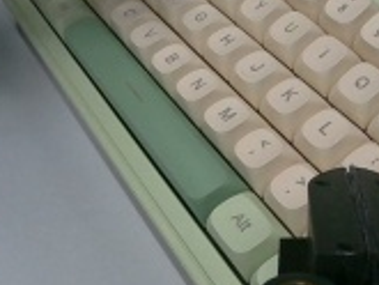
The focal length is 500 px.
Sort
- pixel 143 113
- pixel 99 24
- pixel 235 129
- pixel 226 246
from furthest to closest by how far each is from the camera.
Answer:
pixel 99 24 > pixel 143 113 > pixel 235 129 > pixel 226 246

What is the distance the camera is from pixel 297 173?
14.2 centimetres

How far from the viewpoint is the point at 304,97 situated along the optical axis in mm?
156

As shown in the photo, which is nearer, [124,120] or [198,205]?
[198,205]

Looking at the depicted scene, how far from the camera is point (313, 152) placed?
0.476ft

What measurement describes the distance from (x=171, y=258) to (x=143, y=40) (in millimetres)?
84

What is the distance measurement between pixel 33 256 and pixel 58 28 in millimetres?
97

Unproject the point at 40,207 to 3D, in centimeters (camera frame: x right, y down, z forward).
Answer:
(-5.6, 2.6, 21.1)

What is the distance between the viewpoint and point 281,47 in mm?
175

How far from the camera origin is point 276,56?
178mm

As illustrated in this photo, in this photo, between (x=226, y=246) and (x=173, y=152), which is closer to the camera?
(x=226, y=246)

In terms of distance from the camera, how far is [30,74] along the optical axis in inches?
10.48

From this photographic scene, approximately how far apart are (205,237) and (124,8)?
113 millimetres

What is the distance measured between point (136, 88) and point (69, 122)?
0.186 ft

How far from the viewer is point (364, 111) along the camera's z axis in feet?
0.48

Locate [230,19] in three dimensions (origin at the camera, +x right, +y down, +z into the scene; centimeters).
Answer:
(1.7, -4.8, 19.9)

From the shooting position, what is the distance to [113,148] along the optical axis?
186 mm
